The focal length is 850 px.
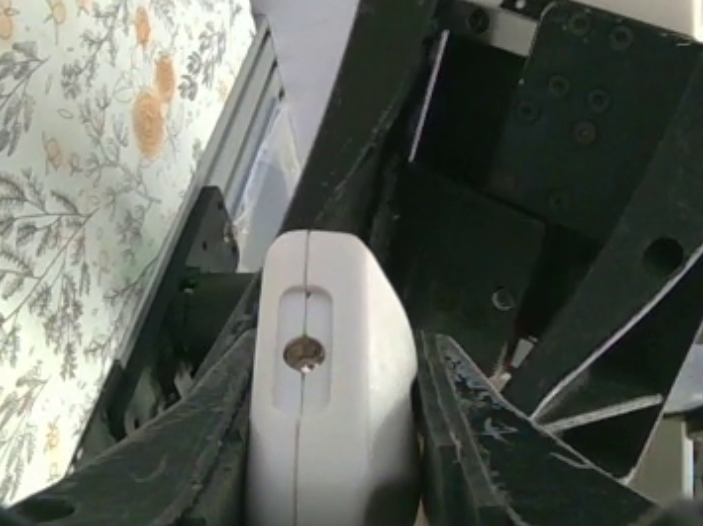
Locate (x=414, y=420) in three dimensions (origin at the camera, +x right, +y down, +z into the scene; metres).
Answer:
(0.008, 0.020, 0.110)

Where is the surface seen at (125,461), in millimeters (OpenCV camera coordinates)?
(-23, 21, 89)

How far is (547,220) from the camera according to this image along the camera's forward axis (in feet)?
0.685

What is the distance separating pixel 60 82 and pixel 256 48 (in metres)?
0.315

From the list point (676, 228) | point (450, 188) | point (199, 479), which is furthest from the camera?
point (450, 188)

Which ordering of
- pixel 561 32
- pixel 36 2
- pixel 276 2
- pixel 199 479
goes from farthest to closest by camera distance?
pixel 276 2, pixel 36 2, pixel 561 32, pixel 199 479

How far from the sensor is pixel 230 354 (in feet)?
0.411

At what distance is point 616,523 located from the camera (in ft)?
0.234

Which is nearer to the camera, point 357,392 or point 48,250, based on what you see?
point 357,392

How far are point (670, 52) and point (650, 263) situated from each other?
0.049 m

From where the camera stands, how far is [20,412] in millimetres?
365

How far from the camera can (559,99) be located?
0.201 meters

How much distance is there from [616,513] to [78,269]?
376mm

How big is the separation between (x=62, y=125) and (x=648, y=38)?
295 mm

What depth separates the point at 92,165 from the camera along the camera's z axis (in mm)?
430

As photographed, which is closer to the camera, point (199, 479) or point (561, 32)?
point (199, 479)

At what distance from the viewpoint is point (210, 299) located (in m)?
0.503

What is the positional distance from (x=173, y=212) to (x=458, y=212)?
0.339 m

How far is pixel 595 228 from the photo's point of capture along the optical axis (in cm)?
20.3

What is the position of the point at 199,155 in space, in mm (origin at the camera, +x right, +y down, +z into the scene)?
(-103, -73, 576)

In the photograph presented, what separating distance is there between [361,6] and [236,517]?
0.481 ft

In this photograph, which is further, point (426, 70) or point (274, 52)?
point (274, 52)

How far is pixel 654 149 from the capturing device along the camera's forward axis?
0.192 m
